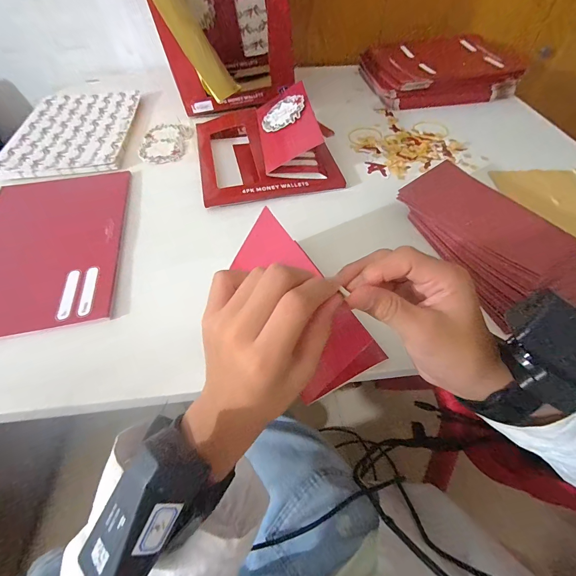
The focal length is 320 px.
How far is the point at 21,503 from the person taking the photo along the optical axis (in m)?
0.549

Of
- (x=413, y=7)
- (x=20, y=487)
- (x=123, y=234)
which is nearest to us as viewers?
(x=123, y=234)

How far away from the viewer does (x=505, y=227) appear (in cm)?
33.9

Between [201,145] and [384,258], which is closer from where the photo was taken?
[384,258]

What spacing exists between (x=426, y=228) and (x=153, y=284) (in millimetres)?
323

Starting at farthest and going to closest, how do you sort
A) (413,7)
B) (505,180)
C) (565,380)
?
1. (413,7)
2. (505,180)
3. (565,380)

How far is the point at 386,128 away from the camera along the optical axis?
54.6 cm

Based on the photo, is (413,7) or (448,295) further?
(413,7)

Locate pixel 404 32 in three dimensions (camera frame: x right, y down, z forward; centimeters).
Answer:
(27.4, -60.1, 74.3)

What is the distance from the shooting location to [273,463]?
1.260 ft

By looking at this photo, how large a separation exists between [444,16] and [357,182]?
0.602 metres

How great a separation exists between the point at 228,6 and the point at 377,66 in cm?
31.5

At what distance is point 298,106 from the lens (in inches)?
17.69

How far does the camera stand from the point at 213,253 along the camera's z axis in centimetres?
38.5

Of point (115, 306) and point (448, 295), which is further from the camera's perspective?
point (115, 306)

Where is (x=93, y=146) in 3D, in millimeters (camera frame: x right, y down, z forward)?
(-310, -225, 501)

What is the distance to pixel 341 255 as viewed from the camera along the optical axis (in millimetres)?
386

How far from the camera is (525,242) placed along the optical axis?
0.325 metres

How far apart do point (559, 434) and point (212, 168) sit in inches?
18.06

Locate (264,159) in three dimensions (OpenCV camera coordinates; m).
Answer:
(-0.032, -0.177, 0.436)

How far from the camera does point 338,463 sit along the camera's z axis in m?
0.403

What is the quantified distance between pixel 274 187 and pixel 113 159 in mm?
254

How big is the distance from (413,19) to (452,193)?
2.012 ft
